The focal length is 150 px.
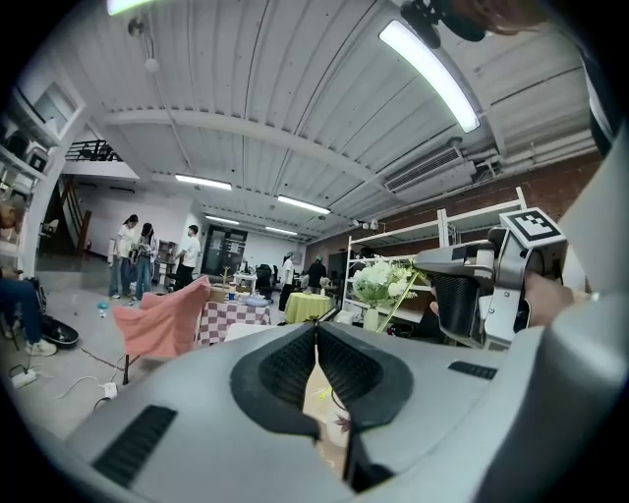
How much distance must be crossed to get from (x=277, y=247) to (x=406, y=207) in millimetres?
3997

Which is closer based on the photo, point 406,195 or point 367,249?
point 406,195

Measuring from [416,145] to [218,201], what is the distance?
16.310 feet

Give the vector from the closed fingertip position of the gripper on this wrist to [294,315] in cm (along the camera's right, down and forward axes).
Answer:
(-27.0, 80.3, 173.2)

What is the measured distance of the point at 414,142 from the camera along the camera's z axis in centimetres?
152.8

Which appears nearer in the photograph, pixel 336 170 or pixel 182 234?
pixel 336 170

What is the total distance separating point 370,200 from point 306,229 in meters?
2.57

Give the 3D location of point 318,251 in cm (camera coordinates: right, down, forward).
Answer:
(16.7, 1.0, 537.0)

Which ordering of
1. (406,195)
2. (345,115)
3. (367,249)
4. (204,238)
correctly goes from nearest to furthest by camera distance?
(345,115)
(406,195)
(367,249)
(204,238)

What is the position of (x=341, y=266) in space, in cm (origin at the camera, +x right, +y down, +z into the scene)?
(72.5, 42.8, 389.6)

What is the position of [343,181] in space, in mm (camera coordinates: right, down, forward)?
(572, -1368, 2725)

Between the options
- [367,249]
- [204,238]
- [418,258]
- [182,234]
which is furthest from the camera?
[204,238]

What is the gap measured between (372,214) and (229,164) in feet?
11.60

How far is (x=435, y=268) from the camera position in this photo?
0.15 metres

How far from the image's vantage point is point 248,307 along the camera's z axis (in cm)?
124.2

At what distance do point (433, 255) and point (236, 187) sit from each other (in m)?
4.00

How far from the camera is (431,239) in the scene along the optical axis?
2.11 m

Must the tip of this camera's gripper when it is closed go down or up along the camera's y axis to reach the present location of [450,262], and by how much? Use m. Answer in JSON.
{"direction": "up", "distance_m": 0.039}

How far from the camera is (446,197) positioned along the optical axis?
192.5cm

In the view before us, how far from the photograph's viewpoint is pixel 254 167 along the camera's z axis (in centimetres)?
251.7

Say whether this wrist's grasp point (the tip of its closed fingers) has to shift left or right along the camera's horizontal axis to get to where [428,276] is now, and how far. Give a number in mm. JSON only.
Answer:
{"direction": "right", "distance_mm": 148}

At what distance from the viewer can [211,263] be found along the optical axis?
4560 millimetres

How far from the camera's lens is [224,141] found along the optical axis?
185.6 centimetres

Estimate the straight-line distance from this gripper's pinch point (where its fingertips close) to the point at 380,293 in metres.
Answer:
0.44

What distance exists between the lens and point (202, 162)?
2.29m

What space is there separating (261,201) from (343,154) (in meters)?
2.60
